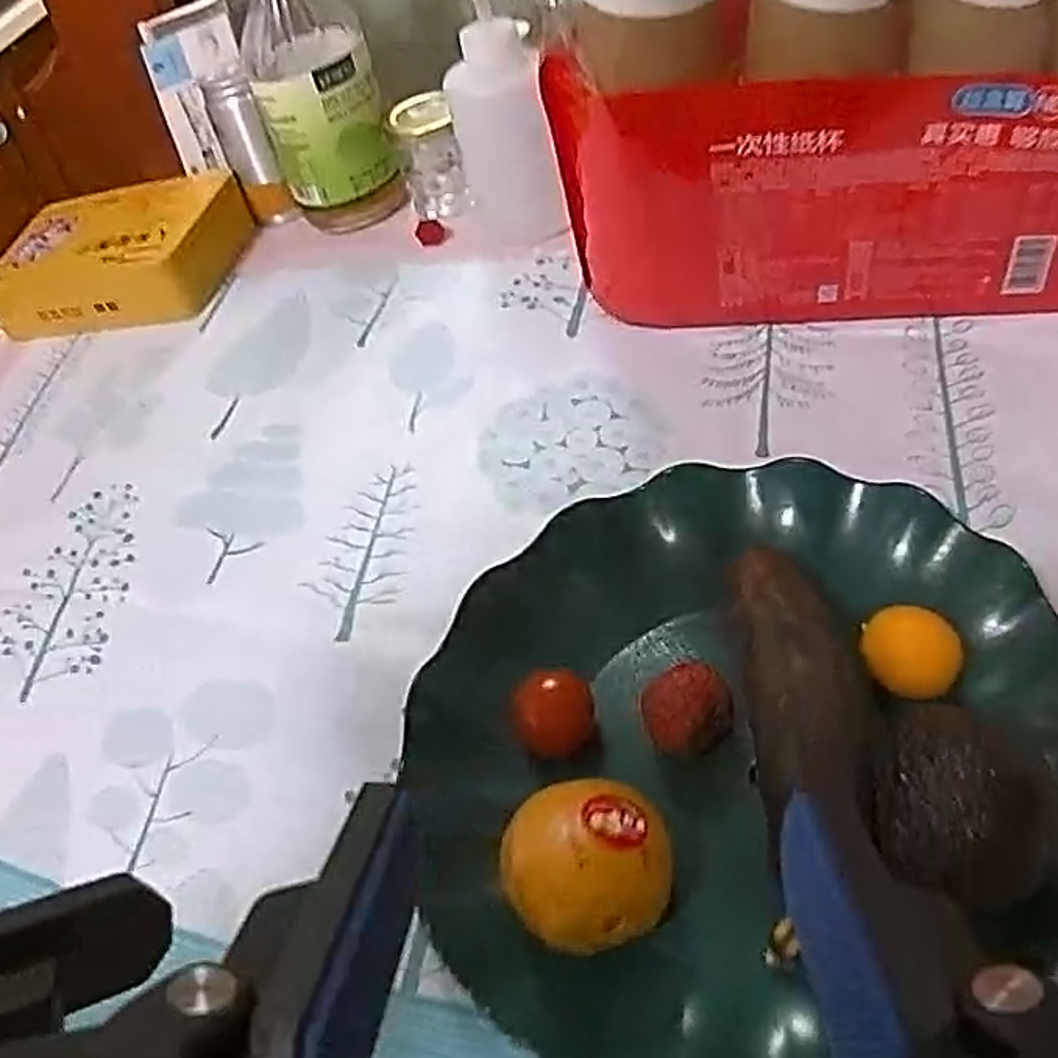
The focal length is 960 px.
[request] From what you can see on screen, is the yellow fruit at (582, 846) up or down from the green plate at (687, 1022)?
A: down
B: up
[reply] B
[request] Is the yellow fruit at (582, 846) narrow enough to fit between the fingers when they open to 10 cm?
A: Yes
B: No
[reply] A
